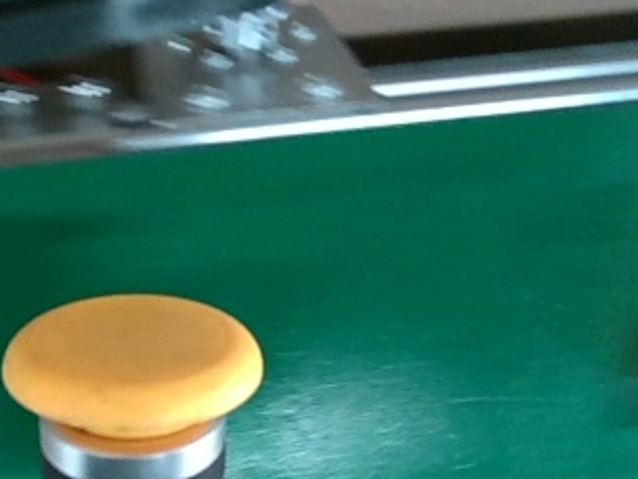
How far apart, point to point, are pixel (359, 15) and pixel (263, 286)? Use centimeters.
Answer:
about 8.7 cm
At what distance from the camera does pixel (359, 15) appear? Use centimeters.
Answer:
about 23.3 cm
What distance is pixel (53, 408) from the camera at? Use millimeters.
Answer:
about 113 mm
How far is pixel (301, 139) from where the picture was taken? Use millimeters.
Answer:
about 173 mm
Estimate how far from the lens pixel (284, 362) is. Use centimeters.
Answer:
about 20.6 cm
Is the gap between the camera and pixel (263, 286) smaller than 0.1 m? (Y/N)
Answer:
N
